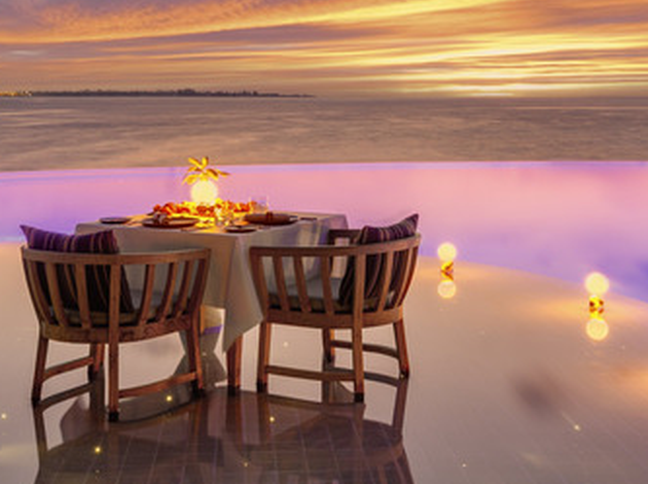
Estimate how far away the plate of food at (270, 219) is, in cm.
439.1
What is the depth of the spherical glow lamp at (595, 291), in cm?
539.5
